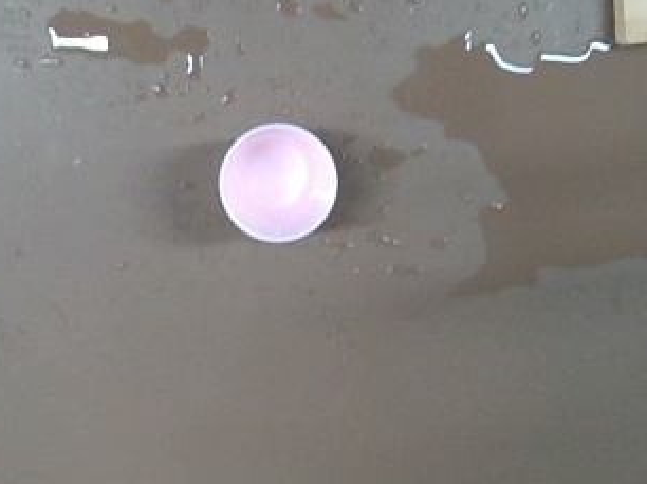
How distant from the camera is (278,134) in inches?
22.08

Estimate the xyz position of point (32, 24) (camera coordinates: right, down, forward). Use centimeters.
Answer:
(-21.2, -15.9, 58.0)

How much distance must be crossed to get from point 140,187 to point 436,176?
0.22m

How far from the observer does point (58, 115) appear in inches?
23.33

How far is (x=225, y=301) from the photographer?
2.072 ft

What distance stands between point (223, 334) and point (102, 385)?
0.10 meters

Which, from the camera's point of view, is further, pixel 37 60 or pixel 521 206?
pixel 521 206

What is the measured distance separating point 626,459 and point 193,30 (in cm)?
48.3

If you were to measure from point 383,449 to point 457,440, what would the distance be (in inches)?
2.35

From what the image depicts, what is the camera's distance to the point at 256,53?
0.60 metres

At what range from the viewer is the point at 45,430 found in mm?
632

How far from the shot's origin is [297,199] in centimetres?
56.3

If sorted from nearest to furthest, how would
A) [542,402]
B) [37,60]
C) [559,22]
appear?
[37,60]
[559,22]
[542,402]

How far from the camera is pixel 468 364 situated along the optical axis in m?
0.66

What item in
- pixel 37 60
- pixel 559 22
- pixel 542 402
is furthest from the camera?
pixel 542 402

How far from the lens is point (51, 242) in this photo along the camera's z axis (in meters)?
0.61

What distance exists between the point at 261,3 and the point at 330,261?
0.649 ft

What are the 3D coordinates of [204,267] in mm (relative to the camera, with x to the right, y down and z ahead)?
(-93, 20, 625)

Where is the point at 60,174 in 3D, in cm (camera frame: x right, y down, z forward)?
(-19.9, -5.1, 60.0)

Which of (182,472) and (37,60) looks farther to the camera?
(182,472)

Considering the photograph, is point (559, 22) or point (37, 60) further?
point (559, 22)

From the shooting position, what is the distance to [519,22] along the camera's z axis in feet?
2.04

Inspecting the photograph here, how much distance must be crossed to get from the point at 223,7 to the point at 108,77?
9.7 cm
